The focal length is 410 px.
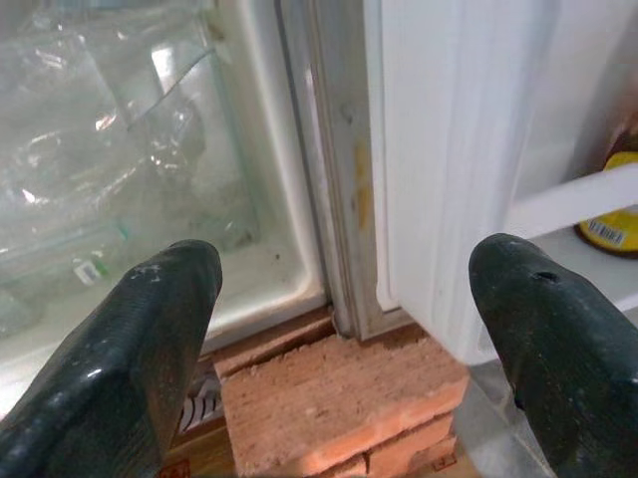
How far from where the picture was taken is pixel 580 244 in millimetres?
298

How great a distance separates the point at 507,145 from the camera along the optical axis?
0.469ft

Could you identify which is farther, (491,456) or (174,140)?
(491,456)

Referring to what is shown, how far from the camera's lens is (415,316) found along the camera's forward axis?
0.915 ft

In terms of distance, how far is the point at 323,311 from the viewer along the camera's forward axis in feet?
1.26

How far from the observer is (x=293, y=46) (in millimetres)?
187

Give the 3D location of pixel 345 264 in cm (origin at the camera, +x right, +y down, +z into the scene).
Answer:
(1.7, 1.9, 28.1)

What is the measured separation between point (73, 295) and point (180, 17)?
261mm

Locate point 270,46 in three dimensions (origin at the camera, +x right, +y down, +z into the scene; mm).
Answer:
(-23, -89, 192)

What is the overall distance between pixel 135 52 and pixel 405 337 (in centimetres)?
30.7

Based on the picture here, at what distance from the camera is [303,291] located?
1.179 feet

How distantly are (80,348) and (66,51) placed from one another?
0.906ft

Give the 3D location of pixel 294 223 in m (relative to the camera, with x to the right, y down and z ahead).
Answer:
(-0.019, -0.010, 0.300)

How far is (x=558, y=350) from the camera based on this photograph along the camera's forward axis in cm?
6.6

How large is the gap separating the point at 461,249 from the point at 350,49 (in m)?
0.10

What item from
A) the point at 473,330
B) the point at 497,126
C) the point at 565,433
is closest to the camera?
the point at 565,433

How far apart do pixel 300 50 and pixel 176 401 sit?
6.41 inches

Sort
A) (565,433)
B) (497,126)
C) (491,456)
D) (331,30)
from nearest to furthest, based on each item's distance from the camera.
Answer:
(565,433)
(497,126)
(331,30)
(491,456)

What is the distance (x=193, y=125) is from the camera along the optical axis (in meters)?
0.33

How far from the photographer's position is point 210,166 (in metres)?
0.36

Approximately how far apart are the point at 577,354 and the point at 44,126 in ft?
1.10

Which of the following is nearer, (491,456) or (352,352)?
(352,352)
